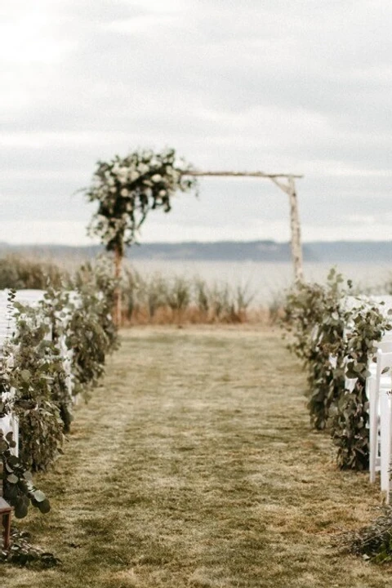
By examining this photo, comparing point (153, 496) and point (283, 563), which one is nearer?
point (283, 563)

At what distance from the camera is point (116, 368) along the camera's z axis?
15.3 meters

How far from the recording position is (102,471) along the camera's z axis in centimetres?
869

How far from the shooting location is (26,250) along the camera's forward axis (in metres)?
23.3

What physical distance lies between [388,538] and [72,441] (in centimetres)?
393

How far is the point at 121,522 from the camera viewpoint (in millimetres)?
7174

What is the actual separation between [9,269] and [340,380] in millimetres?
12418

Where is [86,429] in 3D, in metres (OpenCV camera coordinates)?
(-0.77, 0.96, 10.54)

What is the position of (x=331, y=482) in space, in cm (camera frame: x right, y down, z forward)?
(75, 105, 835)

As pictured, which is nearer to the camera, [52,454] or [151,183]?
[52,454]

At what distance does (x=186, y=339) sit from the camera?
1949 centimetres

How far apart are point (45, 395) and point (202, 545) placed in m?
1.24

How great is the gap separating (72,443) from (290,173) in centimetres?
1242

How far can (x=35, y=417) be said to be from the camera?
26.1 feet

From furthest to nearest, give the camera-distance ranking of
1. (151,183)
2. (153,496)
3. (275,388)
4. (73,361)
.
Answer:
1. (151,183)
2. (275,388)
3. (73,361)
4. (153,496)

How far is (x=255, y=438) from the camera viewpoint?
1011cm

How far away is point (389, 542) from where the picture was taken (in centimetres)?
636

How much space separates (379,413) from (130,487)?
4.67 feet

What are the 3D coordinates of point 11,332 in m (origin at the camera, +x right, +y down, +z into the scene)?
(-1.01, 0.21, 8.24)

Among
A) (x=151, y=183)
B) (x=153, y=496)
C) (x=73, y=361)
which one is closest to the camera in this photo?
(x=153, y=496)

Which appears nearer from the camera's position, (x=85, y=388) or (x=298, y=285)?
(x=85, y=388)

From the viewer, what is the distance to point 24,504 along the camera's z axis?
6.41m

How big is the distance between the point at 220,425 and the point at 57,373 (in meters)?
1.92
